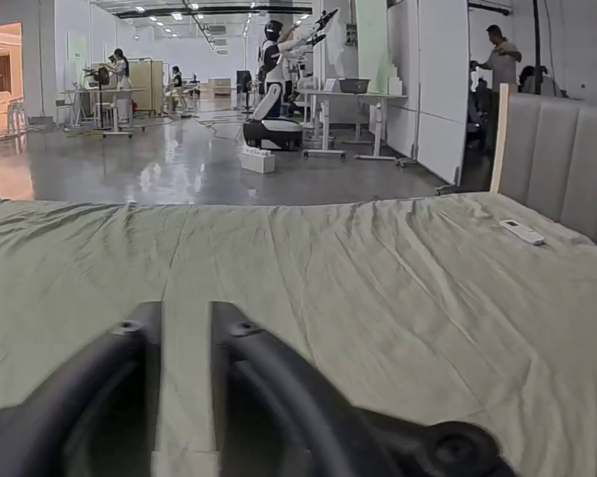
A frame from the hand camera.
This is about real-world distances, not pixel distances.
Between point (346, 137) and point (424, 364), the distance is 4.95 meters.
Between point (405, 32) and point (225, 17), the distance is 4.43 meters.
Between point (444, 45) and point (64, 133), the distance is 5.61 meters.
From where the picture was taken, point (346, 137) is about 5.15 meters away.
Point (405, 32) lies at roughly 3.44 meters from the camera.
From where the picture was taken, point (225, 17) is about 6.16 meters away.
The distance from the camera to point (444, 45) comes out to 2.70 meters.
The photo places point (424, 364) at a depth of 0.50 meters.
